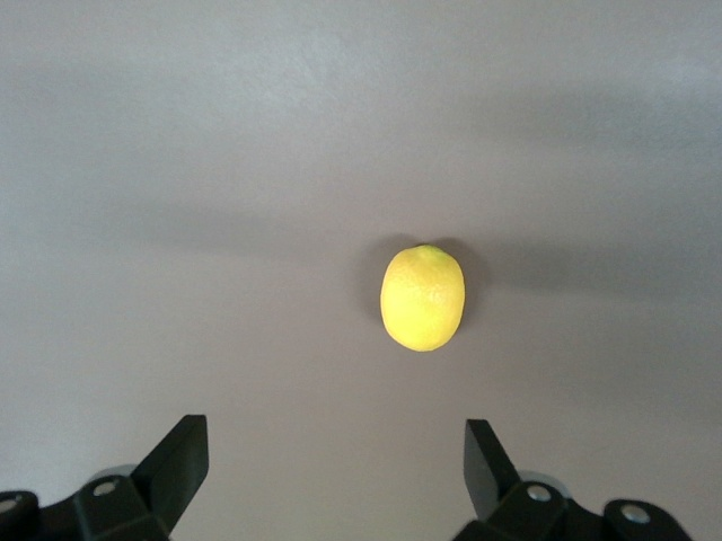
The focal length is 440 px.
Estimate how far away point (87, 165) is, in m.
0.37
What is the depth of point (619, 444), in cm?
39.5
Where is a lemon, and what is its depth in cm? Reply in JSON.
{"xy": [422, 290], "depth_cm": 30.8}
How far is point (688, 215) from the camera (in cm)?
31.2
